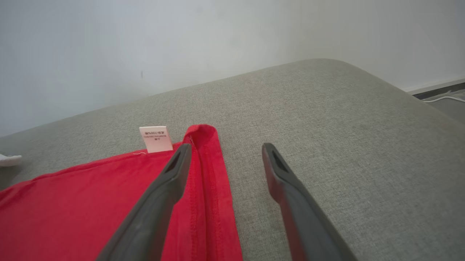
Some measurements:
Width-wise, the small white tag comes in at 2.6 centimeters.
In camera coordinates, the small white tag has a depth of 17.2 centimeters.
